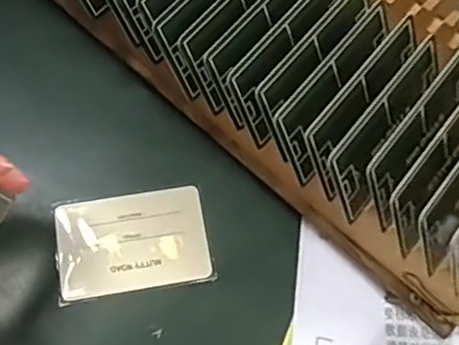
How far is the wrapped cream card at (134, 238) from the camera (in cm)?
32.9
